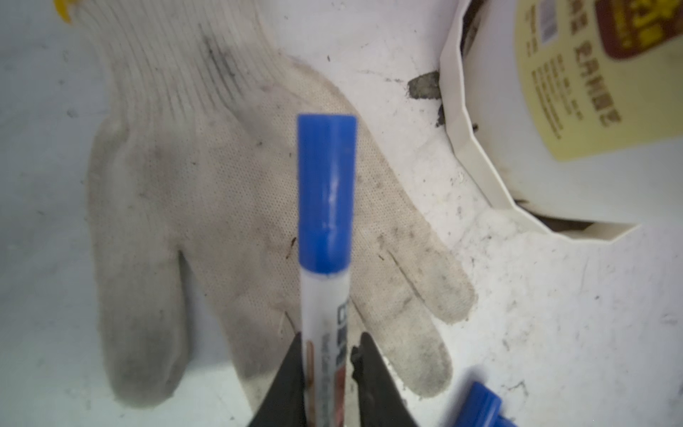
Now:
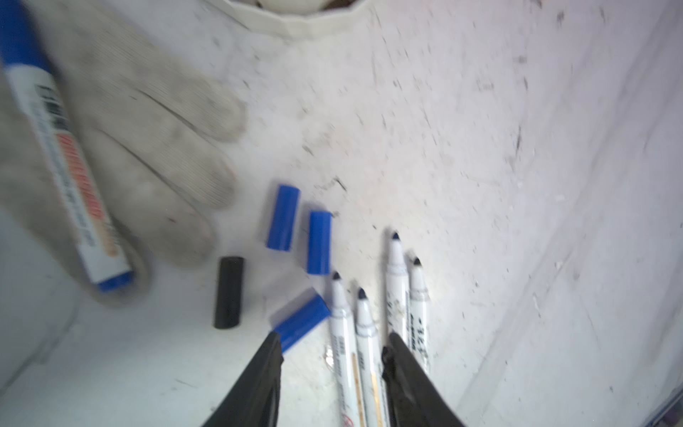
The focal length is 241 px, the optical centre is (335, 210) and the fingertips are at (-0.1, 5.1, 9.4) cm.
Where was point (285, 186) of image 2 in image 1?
[478, 383]
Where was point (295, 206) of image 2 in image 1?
[486, 416]
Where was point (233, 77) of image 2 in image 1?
[464, 250]
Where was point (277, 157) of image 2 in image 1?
[478, 345]
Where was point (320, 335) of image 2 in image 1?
out of view
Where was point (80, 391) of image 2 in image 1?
out of view
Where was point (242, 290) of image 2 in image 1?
out of view
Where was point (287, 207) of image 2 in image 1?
[479, 415]
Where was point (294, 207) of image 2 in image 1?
[485, 416]
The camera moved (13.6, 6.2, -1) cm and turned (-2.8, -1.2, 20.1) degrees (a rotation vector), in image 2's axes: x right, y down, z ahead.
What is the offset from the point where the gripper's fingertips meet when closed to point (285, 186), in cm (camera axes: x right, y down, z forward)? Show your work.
In image 1: (478, 383)
Lens distortion: small
Without the rotation = (478, 383) rotated by (2.8, 1.2, -20.1) degrees = (529, 309)
Disparity in x = 529 - 285 = 244 px
Pixels from centre = 529 - 335 = 194 px
Depth = (focal length · move right - pixels from centre · move ahead) / disparity = (241 · 13.6 - 194 · (-1)) / 244 = (3277.6 - (-194)) / 244 = 3471.6 / 244 = 14.2 cm
Right of the camera = (x - centre x) · depth / focal length = (285 - 335) · 14.2 / 241 = -2.9 cm
Down from the camera = (y - centre y) · depth / focal length = (186 - 210) · 14.2 / 241 = -1.4 cm
Offset = (right, down, depth) - fingertips = (-2.9, -1.4, 14.2) - (-0.1, 5.1, 9.4) = (-2.8, -6.5, 4.8) cm
Is that point where the fingertips would close? no
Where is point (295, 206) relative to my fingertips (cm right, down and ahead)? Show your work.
In image 1: (486, 416)
Lens distortion: small
Without the rotation = (486, 416) rotated by (2.8, 1.2, -20.1) degrees = (547, 337)
Disparity in x = 547 - 295 = 252 px
Pixels from centre = 547 - 335 = 212 px
Depth = (focal length · move right - pixels from centre · move ahead) / disparity = (241 · 13.6 - 212 · (-1)) / 252 = (3277.6 - (-212)) / 252 = 3489.6 / 252 = 13.8 cm
Right of the camera = (x - centre x) · depth / focal length = (295 - 335) · 13.8 / 241 = -2.3 cm
Down from the camera = (y - centre y) · depth / focal length = (206 - 210) · 13.8 / 241 = -0.2 cm
Offset = (right, down, depth) - fingertips = (-2.3, -0.2, 13.8) - (-0.1, 5.1, 9.4) = (-2.2, -5.3, 4.4) cm
Is that point where the fingertips would close? no
